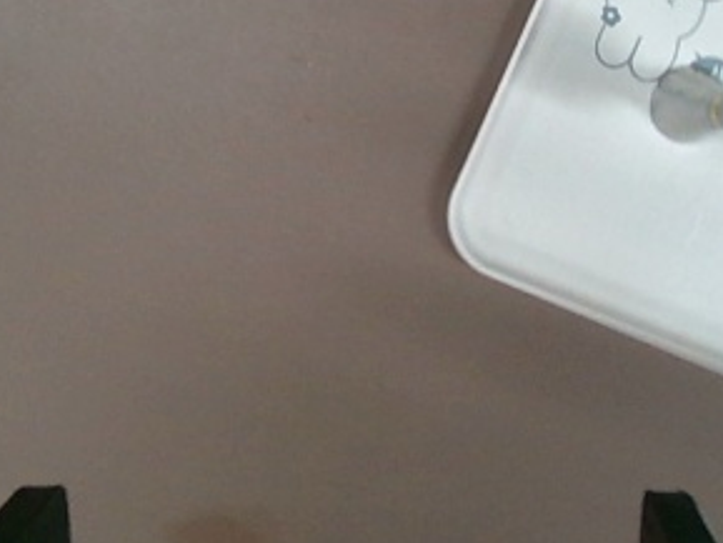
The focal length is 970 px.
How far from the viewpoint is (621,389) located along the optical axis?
0.529 metres

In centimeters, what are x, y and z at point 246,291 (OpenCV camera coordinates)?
(-5.9, 0.9, 51.0)

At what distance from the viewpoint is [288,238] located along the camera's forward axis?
1.655ft

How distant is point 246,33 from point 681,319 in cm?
27.4

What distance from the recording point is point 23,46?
0.477 m

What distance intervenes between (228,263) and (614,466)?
23.8 centimetres

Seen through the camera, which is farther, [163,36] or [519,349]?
[519,349]

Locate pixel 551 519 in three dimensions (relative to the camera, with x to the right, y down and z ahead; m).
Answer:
(0.106, 0.136, 0.545)

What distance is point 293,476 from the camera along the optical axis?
0.535m

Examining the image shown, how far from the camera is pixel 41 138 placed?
48.8 centimetres

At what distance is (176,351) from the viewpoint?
0.517 metres

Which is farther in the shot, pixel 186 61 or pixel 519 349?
pixel 519 349

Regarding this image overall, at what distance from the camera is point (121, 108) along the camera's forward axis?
1.595 feet

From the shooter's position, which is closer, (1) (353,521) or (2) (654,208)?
(2) (654,208)

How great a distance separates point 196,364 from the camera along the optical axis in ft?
1.702

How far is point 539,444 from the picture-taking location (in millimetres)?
535

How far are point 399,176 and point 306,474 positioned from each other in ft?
0.553

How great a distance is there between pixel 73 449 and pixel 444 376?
0.651 ft

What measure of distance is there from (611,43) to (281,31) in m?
0.168

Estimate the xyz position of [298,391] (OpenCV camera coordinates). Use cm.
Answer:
(-3.2, 6.2, 52.4)

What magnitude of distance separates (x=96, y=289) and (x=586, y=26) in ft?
0.934
